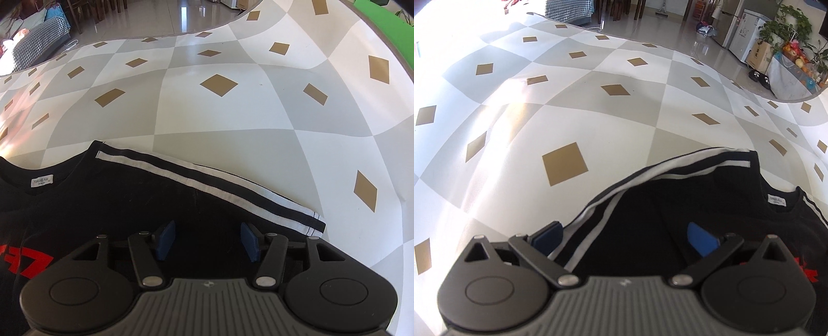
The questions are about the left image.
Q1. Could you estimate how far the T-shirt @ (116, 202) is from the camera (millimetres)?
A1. 169

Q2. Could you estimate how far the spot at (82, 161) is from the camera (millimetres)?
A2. 188

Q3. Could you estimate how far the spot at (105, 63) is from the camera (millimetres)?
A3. 375

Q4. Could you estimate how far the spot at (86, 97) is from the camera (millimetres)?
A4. 278

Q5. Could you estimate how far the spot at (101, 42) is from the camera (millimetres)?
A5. 451

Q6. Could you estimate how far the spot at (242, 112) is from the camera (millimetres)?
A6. 236

